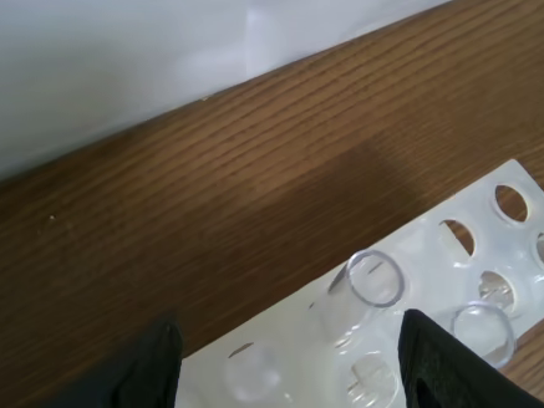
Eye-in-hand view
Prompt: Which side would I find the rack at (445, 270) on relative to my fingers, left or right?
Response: right

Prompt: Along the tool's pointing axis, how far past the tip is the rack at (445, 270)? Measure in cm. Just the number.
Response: 5.0

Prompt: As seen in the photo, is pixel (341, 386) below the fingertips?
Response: yes

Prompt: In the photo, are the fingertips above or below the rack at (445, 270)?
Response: below

